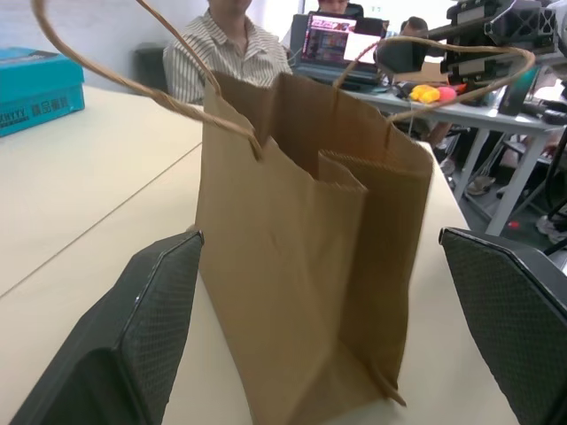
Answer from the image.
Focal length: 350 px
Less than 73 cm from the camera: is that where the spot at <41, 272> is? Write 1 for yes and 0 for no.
1

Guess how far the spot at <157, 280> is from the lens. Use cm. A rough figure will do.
7 cm

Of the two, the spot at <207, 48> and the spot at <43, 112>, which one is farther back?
the spot at <207, 48>

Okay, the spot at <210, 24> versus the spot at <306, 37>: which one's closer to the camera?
the spot at <210, 24>

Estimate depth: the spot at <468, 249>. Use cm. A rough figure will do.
9 cm

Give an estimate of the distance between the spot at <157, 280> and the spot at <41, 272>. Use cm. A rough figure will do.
33 cm

